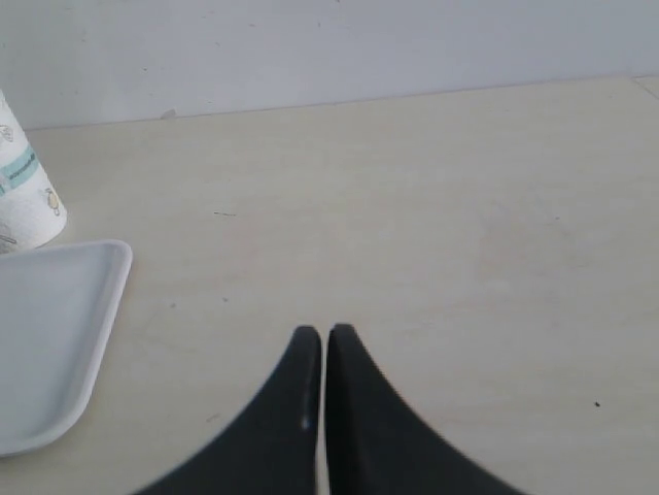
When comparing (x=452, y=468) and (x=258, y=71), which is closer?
(x=452, y=468)

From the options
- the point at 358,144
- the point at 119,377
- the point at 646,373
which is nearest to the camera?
the point at 646,373

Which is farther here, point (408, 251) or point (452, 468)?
point (408, 251)

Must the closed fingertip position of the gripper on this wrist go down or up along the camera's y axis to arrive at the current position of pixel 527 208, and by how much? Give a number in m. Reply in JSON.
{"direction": "up", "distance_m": 0.047}

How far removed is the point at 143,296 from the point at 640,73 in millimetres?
633

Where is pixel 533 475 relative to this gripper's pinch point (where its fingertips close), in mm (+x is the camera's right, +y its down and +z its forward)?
(102, 91, 134)

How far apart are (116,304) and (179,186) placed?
7.08 inches

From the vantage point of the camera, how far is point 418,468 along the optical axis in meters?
0.065

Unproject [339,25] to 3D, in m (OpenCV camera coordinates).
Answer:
(0.013, -0.237, 0.600)

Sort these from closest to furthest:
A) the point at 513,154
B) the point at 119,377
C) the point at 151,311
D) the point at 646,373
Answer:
the point at 646,373 < the point at 119,377 < the point at 151,311 < the point at 513,154

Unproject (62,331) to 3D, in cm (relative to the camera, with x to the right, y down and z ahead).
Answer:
(-19.0, 7.5, 36.7)

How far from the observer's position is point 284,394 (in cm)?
8.5

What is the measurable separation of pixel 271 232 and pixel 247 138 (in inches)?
7.79

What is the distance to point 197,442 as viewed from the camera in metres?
0.287

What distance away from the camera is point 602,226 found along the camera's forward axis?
40.4 centimetres

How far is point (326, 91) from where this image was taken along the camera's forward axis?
2.131 ft

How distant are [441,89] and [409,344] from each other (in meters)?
0.417

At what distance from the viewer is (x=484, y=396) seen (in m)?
0.292

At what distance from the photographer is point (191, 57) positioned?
622mm

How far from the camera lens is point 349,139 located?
57.1cm

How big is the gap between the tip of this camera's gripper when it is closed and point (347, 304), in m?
0.243

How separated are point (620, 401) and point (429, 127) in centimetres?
36.2

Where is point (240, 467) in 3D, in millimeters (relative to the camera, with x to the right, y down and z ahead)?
(-11, 30, 64)

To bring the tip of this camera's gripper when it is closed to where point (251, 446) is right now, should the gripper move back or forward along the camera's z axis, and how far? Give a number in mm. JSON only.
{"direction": "back", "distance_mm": 51}

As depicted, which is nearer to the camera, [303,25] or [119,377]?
[119,377]

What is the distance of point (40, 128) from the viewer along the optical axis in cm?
67.9

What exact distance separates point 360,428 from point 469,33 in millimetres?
613
